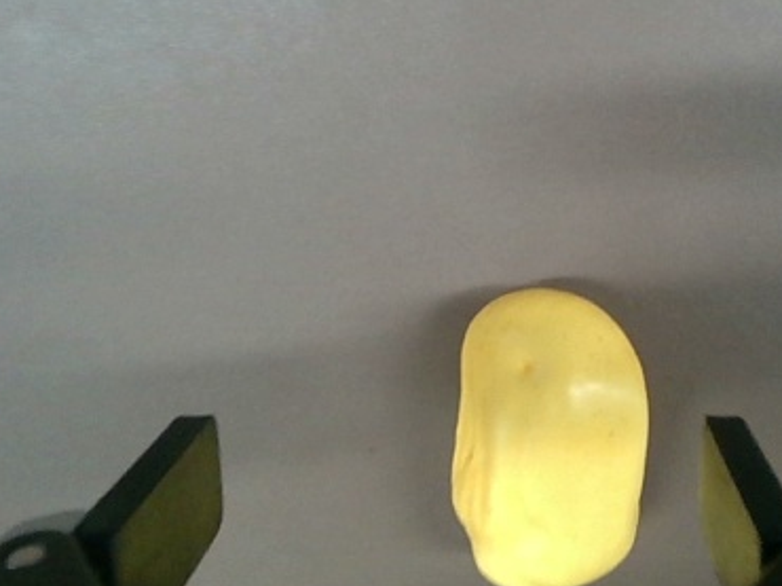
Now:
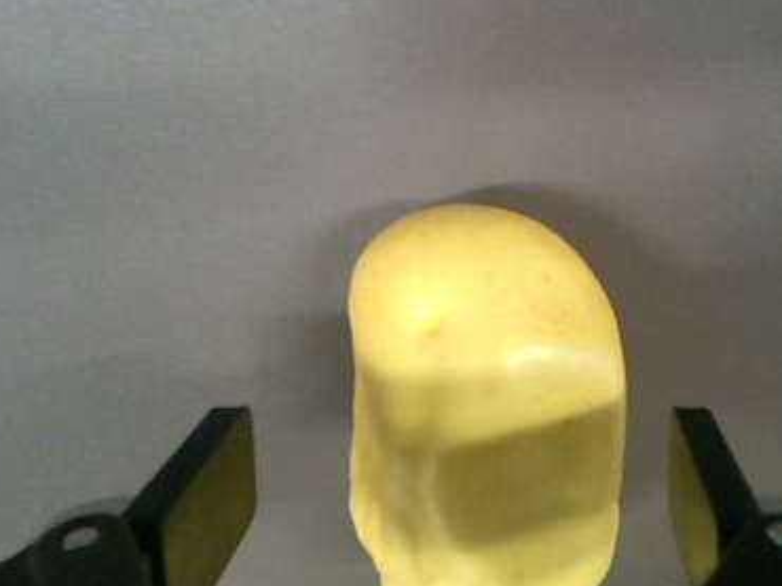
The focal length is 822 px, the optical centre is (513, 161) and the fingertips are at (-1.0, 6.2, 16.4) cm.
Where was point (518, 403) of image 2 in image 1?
[578, 420]
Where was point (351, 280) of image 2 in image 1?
[466, 334]
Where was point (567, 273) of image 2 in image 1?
[612, 336]
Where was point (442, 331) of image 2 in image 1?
[532, 370]
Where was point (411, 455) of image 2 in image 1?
[505, 456]
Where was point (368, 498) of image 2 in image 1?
[471, 484]
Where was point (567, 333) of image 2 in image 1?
[612, 375]
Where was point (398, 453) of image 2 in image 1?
[496, 454]
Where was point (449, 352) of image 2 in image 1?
[536, 384]
